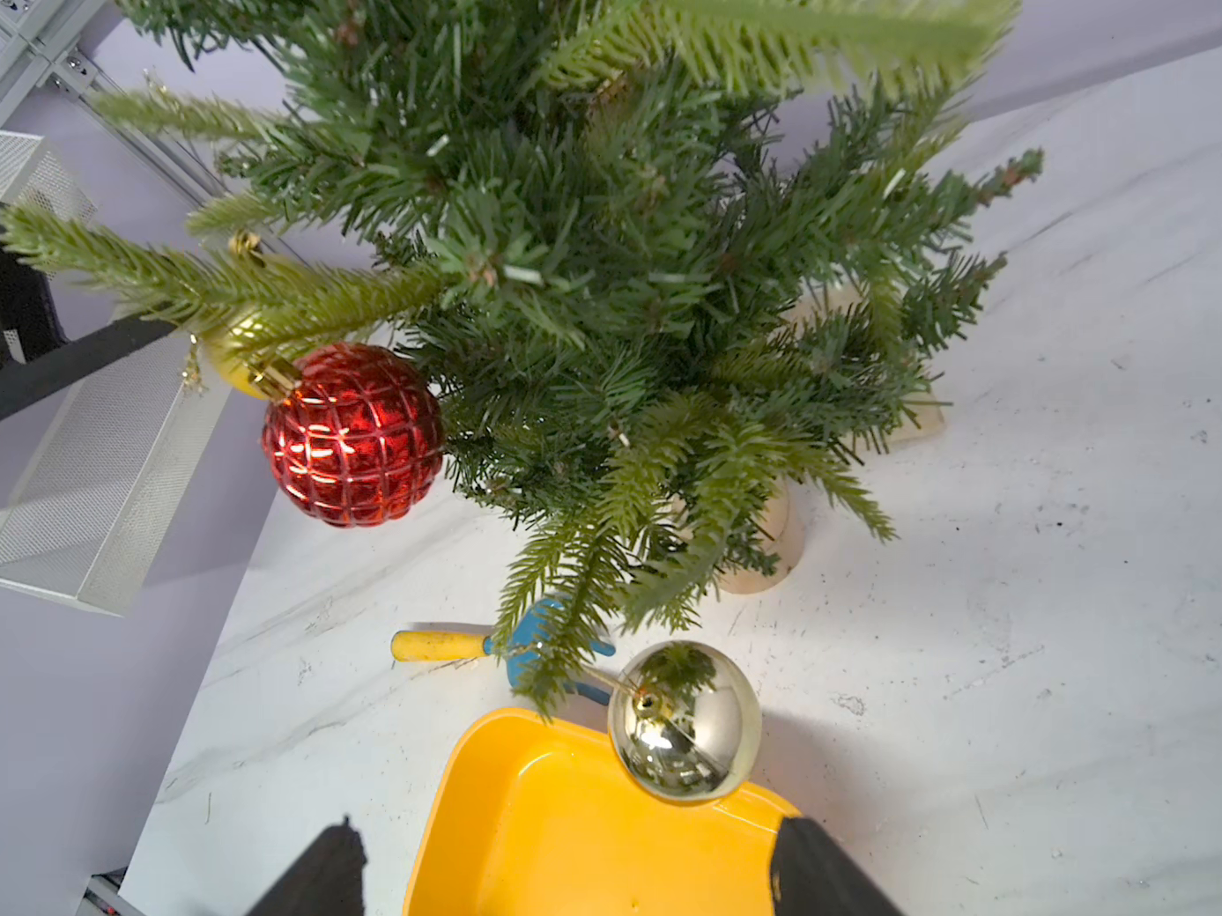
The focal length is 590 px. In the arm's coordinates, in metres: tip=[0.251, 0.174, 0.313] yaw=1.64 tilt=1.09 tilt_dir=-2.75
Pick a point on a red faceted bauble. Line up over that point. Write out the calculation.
Red faceted bauble: at (351, 438)
Spot straight below the gripper: (854, 889)
Offset right in the picture ≈ -0.077 m
Offset up in the picture ≈ 0.107 m
Picture right, in the arm's axes = (cos(yaw), sin(yaw)) = (cos(1.64), sin(1.64)) = (-0.069, 0.998)
Picture up, in the arm's axes = (-sin(yaw), cos(yaw)) = (-0.998, -0.069)
Move = offset right × picture right + offset up × picture up = -0.077 × (-0.069, 0.998) + 0.107 × (-0.998, -0.069) = (-0.101, -0.084) m
Goal = tip + move = (0.251, 0.174) + (-0.101, -0.084) = (0.150, 0.090) m
Length of the move = √((-0.101)² + (-0.084)²) = 0.131 m
Already lined up (within 0.02 m)? 0.131 ≥ 0.02, so no
